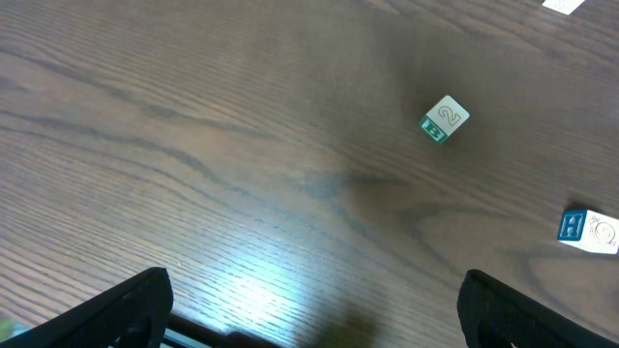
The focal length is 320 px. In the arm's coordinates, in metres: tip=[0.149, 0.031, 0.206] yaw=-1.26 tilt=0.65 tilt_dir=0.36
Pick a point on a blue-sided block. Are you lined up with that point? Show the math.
Blue-sided block: at (573, 218)
Spot straight below the gripper: (319, 250)
Gap right in the image: about 0.235 m
Gap up in the image: about 0.032 m
Image right, in the arm's axes = (cos(yaw), sin(yaw)) = (cos(-1.26), sin(-1.26)) = (0.306, -0.952)
Image up, in the arm's axes = (-sin(yaw), cos(yaw)) = (0.952, 0.306)
Move = gap right * image right + gap up * image up = 0.235 * (0.306, -0.952) + 0.032 * (0.952, 0.306) = (0.102, -0.214) m
New position = tip + move = (0.149, 0.031) + (0.102, -0.214) = (0.251, -0.183) m
Length of the move = sqrt(0.102^2 + (-0.214)^2) = 0.237 m
Lined up (within 0.02 m)? 0.237 >= 0.02, so no
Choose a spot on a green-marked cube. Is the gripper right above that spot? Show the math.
Green-marked cube: at (448, 115)
Spot straight below the gripper: (319, 250)
Gap right in the image: about 0.122 m
Gap up in the image: about 0.127 m
Image right, in the arm's axes = (cos(yaw), sin(yaw)) = (cos(-1.26), sin(-1.26)) = (0.306, -0.952)
Image up, in the arm's axes = (-sin(yaw), cos(yaw)) = (0.952, 0.306)
Move = gap right * image right + gap up * image up = 0.122 * (0.306, -0.952) + 0.127 * (0.952, 0.306) = (0.158, -0.077) m
New position = tip + move = (0.149, 0.031) + (0.158, -0.077) = (0.307, -0.046) m
Length of the move = sqrt(0.158^2 + (-0.077)^2) = 0.176 m
Lined up (within 0.02 m)? 0.176 >= 0.02, so no
